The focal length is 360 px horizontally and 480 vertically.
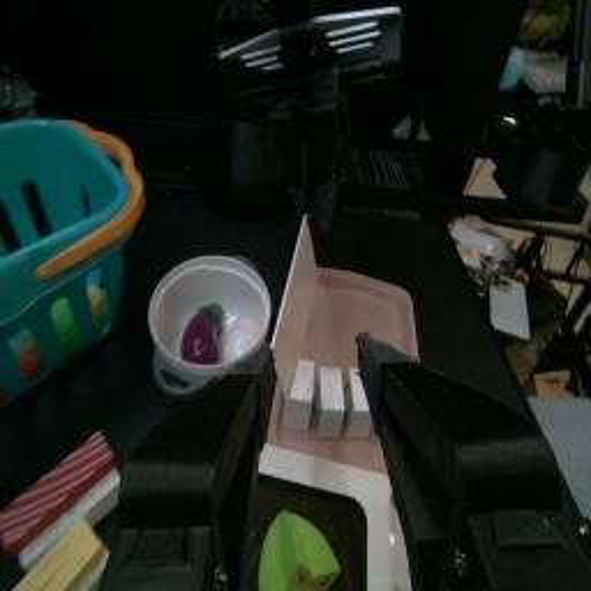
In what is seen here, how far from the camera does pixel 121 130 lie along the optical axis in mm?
678

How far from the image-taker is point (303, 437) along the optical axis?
1.131 ft

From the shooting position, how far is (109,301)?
0.365 metres

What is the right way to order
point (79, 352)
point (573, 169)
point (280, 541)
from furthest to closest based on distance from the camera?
point (573, 169) > point (79, 352) > point (280, 541)

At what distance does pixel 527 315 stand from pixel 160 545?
0.832 meters

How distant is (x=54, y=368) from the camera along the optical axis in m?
0.347

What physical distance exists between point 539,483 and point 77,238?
32.1cm

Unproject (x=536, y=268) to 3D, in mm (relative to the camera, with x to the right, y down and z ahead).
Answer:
(547, -50, 817)

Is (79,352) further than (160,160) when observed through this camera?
No

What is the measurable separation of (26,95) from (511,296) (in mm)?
1027

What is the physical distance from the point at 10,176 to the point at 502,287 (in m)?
0.830

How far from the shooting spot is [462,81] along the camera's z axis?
2.168ft

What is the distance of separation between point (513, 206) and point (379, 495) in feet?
1.505

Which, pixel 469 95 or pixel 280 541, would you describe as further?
pixel 469 95

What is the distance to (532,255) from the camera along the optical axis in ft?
2.677

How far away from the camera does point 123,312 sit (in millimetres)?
415

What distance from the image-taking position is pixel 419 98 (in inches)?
27.77

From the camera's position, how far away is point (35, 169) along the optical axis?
40.9 centimetres

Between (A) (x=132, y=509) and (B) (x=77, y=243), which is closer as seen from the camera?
(A) (x=132, y=509)

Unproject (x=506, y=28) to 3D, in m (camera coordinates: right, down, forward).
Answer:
(0.353, -0.340, 0.603)

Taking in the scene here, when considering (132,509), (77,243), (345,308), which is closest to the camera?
(132,509)

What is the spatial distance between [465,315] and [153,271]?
409 millimetres

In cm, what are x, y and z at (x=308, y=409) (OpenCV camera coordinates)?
(1.1, 7.7, 33.4)
